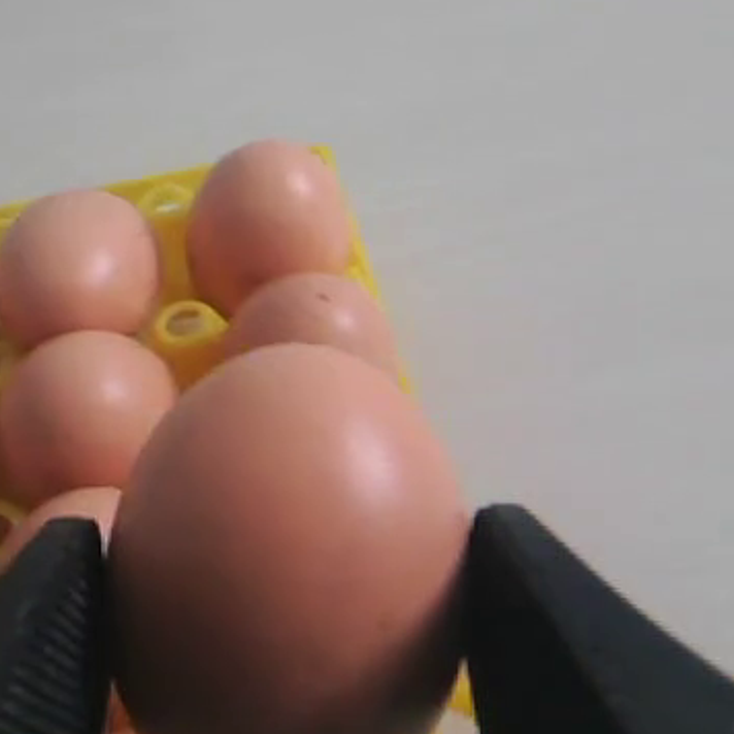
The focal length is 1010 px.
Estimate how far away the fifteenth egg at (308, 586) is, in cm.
10.6
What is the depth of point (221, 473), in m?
0.103
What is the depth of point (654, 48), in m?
0.386
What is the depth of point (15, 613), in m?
0.093
